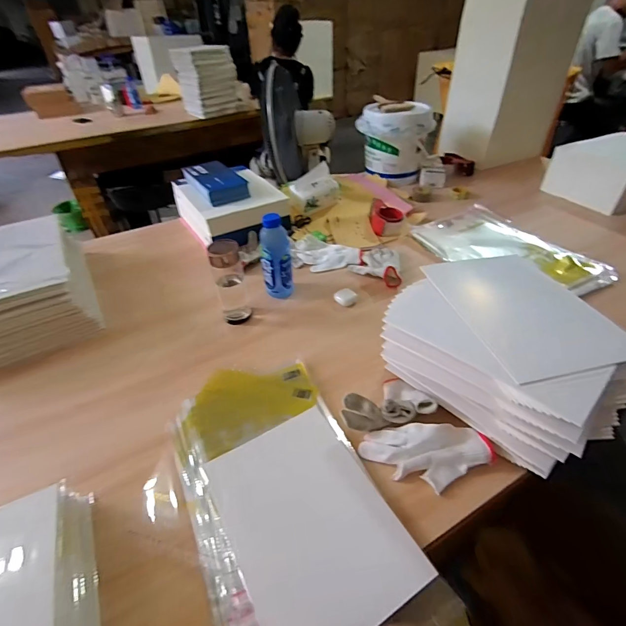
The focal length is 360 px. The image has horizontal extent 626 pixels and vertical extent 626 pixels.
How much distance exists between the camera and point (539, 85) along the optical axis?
1.420 m

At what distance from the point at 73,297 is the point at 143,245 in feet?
1.345

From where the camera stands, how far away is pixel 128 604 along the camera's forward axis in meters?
0.437

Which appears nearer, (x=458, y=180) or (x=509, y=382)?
(x=509, y=382)

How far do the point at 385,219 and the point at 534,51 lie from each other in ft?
3.236

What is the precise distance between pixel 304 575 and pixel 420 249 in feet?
2.708

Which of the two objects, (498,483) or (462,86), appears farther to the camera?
(462,86)

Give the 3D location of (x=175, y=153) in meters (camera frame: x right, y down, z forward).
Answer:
(-0.860, -0.998, 2.269)

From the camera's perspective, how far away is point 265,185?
110.2 centimetres

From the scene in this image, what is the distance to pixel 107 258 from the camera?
3.563 ft

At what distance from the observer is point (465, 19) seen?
135.2 centimetres

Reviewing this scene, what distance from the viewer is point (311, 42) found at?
2137mm

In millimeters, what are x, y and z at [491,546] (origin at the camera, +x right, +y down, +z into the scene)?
(473, 618, 964)

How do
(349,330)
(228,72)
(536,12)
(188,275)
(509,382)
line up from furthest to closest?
(228,72) > (536,12) > (188,275) > (349,330) > (509,382)

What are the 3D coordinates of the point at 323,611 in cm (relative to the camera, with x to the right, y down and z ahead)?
(1.2, 35.7, 43.4)

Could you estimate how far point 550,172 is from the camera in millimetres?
1313

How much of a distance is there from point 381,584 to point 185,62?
262.2 cm

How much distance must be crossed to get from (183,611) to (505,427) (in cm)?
48.1

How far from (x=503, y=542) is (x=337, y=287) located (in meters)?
0.802

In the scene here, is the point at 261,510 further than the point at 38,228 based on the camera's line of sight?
No

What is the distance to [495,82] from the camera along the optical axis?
131.9cm

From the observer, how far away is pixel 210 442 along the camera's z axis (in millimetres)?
596

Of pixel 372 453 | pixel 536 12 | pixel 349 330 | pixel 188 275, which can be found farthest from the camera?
pixel 536 12
